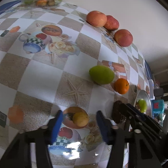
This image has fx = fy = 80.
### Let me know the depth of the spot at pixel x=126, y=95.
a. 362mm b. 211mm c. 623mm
b

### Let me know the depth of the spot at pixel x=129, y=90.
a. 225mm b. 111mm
a

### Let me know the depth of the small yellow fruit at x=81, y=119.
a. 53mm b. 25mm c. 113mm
c

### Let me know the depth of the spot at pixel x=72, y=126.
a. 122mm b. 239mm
a

